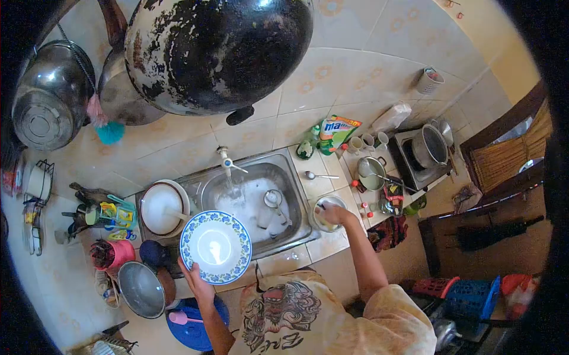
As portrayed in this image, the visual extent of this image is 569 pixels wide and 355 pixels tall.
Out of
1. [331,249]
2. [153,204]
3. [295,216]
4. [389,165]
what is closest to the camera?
[153,204]

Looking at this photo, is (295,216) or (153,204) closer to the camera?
(153,204)

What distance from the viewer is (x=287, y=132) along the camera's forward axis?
0.674 m

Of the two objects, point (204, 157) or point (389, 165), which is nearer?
point (204, 157)

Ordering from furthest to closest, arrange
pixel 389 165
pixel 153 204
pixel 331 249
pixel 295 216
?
1. pixel 389 165
2. pixel 295 216
3. pixel 331 249
4. pixel 153 204

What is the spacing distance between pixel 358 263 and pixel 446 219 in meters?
2.053

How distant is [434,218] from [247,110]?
228.9cm

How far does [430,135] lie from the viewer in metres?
0.777

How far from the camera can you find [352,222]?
1.590 ft

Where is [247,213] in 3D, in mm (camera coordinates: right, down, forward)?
(-148, 160, 808)

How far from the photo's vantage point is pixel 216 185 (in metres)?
0.791

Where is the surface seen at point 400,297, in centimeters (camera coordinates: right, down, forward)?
(25.3, 24.9, 25.6)

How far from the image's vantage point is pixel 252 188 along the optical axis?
2.803 ft

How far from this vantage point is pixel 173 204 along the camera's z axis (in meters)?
0.591

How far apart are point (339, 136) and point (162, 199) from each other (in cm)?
75.0

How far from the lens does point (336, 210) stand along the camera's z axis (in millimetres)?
550

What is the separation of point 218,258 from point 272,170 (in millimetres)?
485

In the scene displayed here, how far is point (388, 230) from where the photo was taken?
5.062ft

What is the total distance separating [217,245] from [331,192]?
0.500 metres

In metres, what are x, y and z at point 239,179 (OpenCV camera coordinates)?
(-0.191, 0.004, 0.855)

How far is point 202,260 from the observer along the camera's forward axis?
1.354 feet

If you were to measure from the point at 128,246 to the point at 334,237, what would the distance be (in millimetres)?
935

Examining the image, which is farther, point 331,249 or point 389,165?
point 389,165
